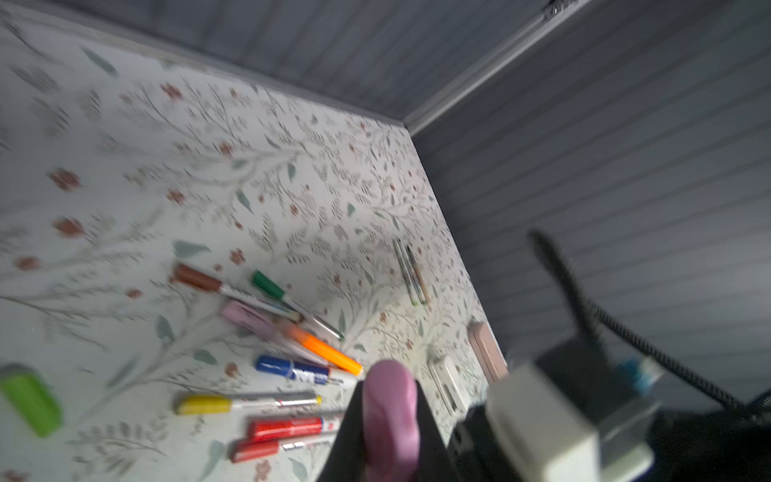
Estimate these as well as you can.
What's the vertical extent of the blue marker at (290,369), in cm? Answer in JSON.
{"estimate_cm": 1.9}
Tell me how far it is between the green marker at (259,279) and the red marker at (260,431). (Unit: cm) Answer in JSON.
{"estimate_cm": 13.9}
